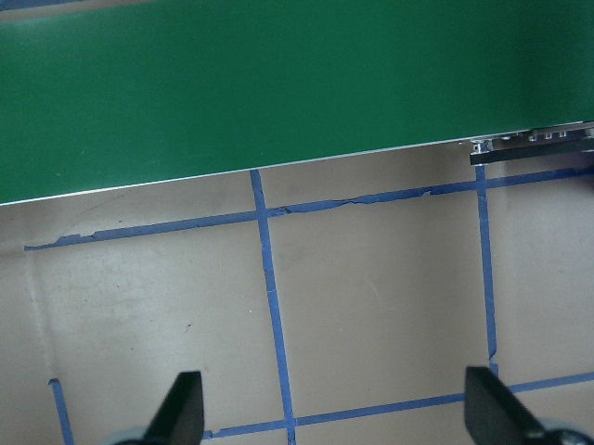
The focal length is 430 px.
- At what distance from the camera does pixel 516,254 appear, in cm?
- Pixel 516,254 sits about 47.7 cm away.
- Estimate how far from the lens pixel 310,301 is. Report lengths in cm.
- Maybe 47.3 cm.
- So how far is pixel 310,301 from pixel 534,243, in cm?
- About 25.6 cm apart.
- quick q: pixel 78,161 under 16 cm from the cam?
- No.
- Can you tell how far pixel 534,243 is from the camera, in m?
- 0.477 m.
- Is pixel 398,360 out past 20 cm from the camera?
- Yes.
